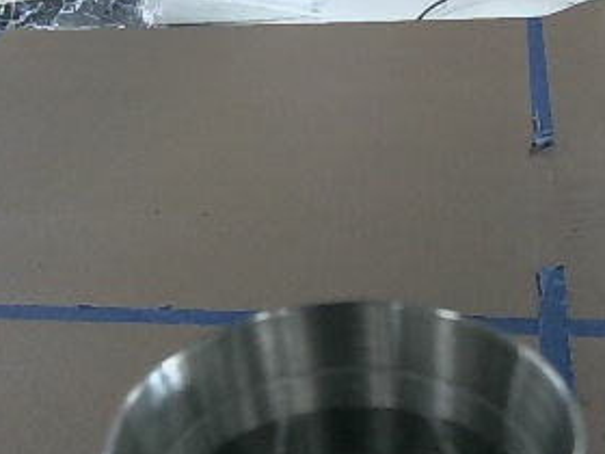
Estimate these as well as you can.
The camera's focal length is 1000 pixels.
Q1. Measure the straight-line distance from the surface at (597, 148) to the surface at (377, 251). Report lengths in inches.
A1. I'd say 5.5in.

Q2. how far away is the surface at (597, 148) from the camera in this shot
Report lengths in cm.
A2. Approximately 46.2cm.

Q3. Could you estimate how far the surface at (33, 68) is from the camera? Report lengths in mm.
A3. Close to 665mm.

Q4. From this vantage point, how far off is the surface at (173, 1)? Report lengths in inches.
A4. I'd say 43.9in.

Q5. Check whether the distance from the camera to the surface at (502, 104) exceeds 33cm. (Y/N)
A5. Y.

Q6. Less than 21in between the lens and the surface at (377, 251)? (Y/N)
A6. Y.

